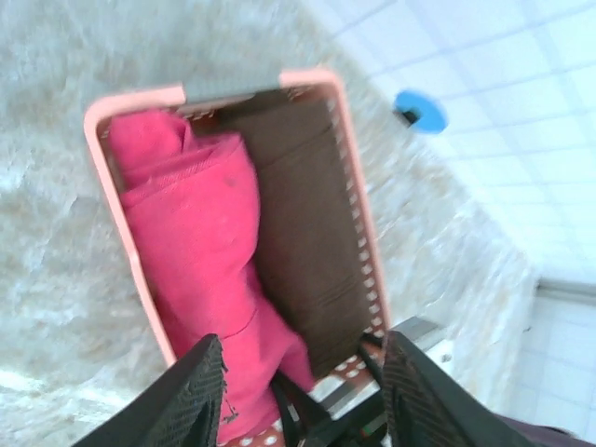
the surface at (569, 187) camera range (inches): 20.0
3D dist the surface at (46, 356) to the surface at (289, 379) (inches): 7.2
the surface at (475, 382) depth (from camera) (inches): 26.0
